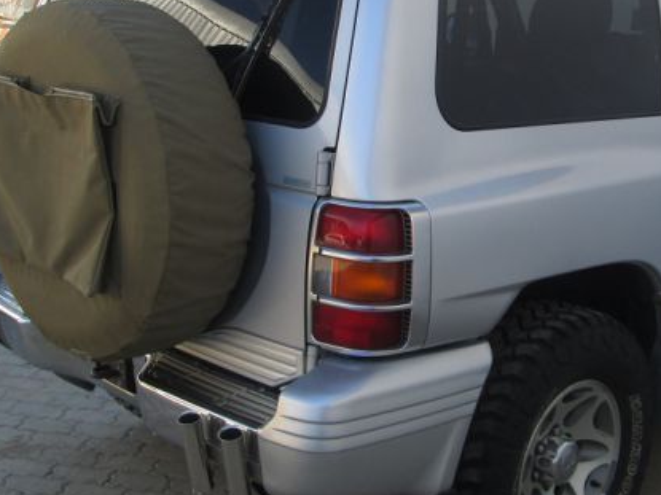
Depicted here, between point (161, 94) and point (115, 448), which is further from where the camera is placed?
point (115, 448)

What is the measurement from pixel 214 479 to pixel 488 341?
29.6 inches

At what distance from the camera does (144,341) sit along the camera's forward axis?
2.47m

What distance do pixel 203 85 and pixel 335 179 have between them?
0.39 m

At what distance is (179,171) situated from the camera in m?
2.31

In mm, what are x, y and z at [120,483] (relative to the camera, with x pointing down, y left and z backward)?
(833, 736, -3721)

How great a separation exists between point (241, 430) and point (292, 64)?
89 cm

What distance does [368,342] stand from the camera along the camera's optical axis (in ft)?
7.70

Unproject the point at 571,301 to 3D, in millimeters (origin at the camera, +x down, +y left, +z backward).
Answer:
(165, -726, -2974)

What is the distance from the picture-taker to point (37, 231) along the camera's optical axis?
2.68 m

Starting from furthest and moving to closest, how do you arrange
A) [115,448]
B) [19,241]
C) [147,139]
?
1. [115,448]
2. [19,241]
3. [147,139]

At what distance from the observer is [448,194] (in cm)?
236

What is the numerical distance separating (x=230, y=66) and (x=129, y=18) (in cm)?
29

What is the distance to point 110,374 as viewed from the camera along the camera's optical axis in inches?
115

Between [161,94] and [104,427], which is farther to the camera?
[104,427]

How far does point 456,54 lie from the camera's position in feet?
8.02

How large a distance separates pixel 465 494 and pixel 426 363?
1.28 ft

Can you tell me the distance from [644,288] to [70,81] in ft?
5.69

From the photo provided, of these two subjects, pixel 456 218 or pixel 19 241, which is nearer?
pixel 456 218

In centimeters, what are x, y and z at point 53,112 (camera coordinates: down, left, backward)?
(-33, 67, -252)

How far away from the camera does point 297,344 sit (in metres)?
2.45

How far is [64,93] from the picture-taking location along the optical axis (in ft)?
8.07

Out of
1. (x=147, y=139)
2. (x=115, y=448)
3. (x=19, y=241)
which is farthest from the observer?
(x=115, y=448)
